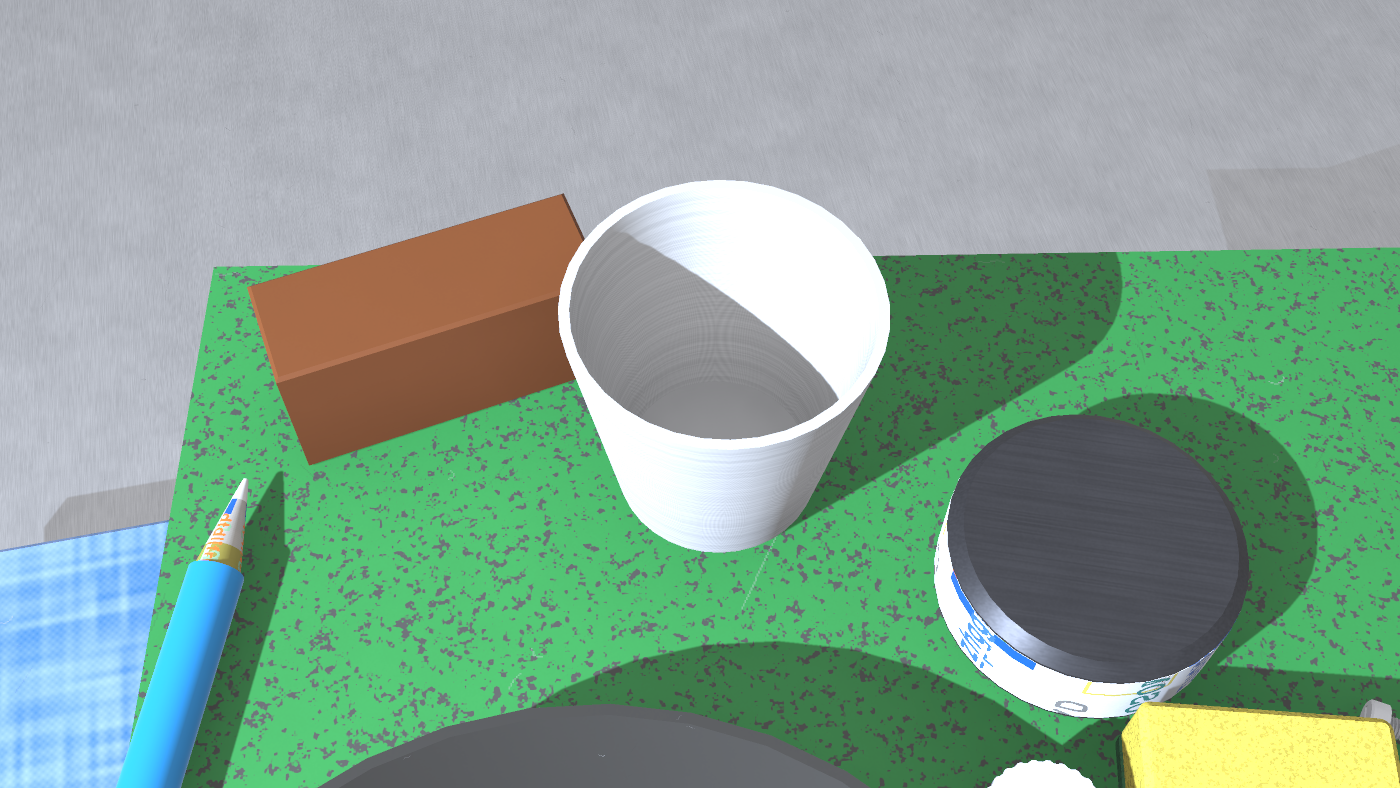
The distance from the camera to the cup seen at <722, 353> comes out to 0.483 m.
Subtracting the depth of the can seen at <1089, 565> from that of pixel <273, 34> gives 1.294 m.
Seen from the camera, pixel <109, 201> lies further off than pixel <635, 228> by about 1.152 m.
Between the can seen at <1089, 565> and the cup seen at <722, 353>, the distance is 0.132 m.
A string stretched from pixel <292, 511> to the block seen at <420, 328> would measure 0.074 m.
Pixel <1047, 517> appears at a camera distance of 0.433 m.
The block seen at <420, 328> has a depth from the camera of 0.448 m.
